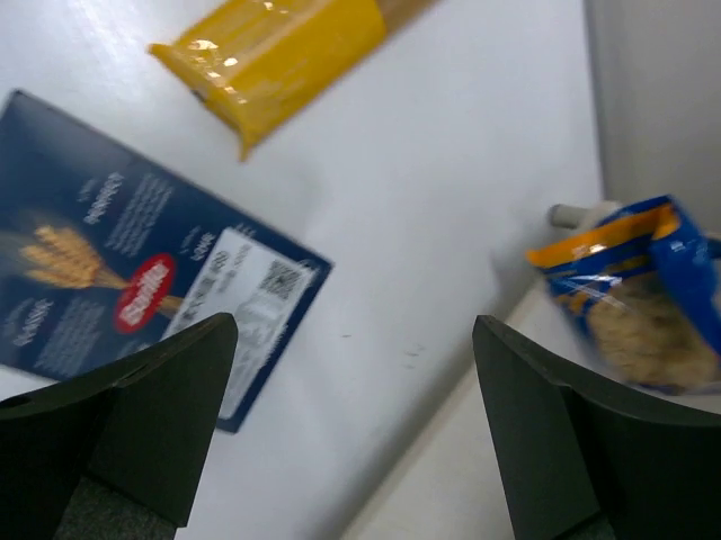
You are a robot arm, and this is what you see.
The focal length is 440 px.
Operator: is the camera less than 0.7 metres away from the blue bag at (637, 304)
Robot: yep
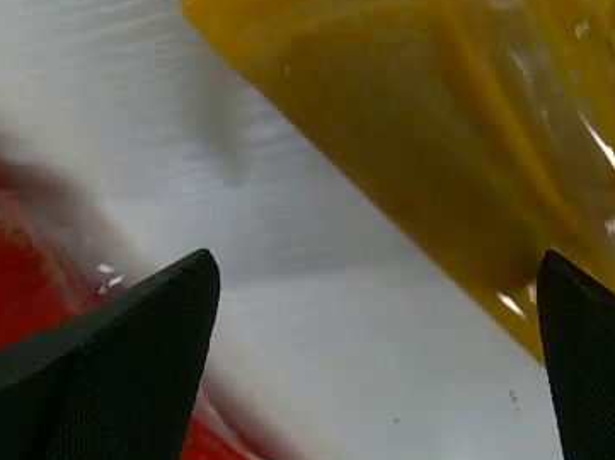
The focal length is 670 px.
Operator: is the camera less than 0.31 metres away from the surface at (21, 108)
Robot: yep
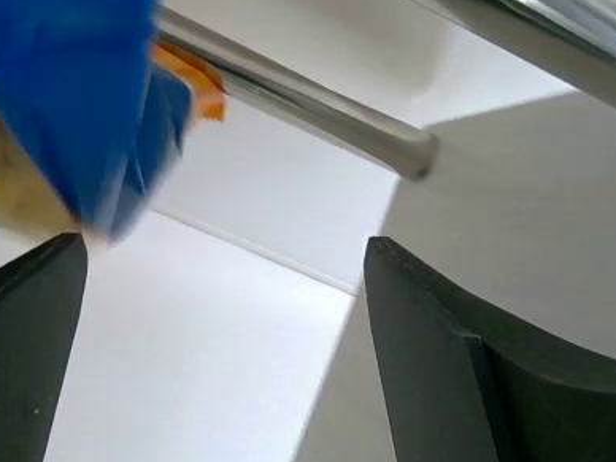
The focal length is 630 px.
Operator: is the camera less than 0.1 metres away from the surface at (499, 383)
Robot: yep
